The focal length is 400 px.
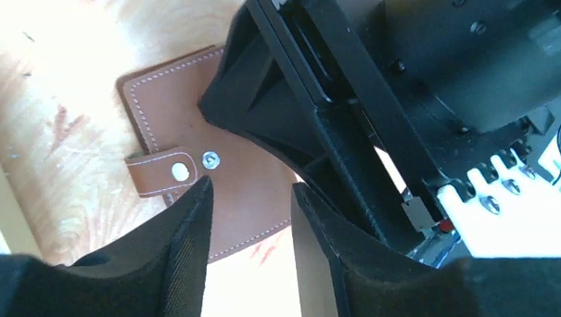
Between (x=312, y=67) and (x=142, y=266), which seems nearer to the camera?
(x=142, y=266)

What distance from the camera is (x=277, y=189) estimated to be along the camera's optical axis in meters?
0.222

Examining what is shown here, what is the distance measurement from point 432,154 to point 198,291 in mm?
75

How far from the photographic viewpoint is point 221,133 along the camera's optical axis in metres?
0.207

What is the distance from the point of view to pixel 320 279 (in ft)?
0.287

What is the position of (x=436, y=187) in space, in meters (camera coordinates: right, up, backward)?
(0.043, -0.008, -0.114)

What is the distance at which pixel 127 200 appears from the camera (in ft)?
0.721

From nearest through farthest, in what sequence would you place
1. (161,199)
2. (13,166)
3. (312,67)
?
(312,67) → (13,166) → (161,199)

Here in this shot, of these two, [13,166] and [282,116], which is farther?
[13,166]

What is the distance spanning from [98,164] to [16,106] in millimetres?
49

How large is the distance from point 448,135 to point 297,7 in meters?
0.061

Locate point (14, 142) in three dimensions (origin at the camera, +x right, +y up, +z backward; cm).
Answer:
(-13.4, 0.8, -19.1)

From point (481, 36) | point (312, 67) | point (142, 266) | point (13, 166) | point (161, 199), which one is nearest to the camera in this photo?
point (142, 266)

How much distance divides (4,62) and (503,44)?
0.207 m

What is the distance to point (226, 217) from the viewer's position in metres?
0.214

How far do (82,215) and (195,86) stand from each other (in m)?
0.094

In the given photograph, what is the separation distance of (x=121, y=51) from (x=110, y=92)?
0.022 meters

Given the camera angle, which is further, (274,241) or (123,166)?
(274,241)

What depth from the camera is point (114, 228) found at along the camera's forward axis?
0.220 metres

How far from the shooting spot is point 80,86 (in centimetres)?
19.7

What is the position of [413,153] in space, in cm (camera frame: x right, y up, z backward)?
(3.7, 0.2, -11.3)

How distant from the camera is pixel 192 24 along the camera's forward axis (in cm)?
21.2

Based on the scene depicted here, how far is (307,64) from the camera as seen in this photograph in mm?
126
